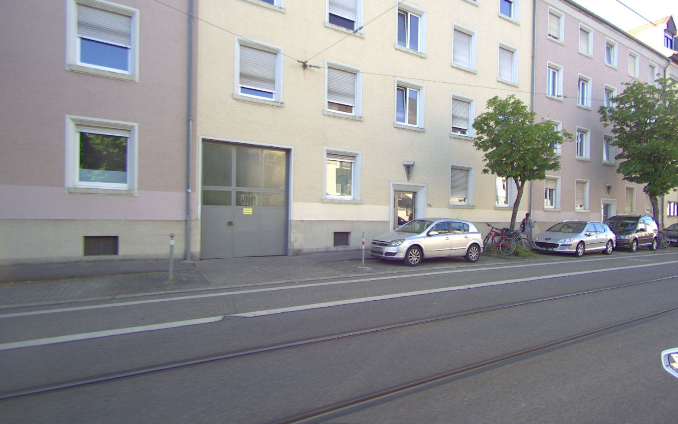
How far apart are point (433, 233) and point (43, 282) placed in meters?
10.1

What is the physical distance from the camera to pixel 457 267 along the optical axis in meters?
10.4

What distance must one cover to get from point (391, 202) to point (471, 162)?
17.2 feet

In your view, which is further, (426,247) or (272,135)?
(272,135)

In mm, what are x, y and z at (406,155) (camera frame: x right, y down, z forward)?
(2795, -2431, 15011)

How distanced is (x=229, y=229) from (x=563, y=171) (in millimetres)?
20076

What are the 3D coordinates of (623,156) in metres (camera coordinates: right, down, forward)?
(17.45, -3.44, 21.49)

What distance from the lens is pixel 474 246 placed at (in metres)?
12.1

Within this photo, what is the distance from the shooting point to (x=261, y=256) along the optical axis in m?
11.7

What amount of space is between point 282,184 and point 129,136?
5.17 metres

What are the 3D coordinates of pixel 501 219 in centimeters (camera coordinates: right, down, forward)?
(834, 26, 1815)

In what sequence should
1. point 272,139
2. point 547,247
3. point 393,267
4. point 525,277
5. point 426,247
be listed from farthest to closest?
point 547,247, point 272,139, point 426,247, point 393,267, point 525,277

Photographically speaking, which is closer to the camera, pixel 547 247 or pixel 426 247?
pixel 426 247

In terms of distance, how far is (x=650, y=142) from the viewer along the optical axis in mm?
18885

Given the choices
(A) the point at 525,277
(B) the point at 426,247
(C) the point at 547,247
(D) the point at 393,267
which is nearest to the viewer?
(A) the point at 525,277

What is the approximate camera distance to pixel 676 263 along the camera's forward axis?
11.9 m

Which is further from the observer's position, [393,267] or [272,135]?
[272,135]

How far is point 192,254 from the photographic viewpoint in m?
10.7

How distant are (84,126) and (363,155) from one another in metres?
9.05

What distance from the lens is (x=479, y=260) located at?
39.4ft

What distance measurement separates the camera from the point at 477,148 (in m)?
17.3

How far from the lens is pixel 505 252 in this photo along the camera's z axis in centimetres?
1361

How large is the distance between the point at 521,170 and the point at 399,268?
744 centimetres
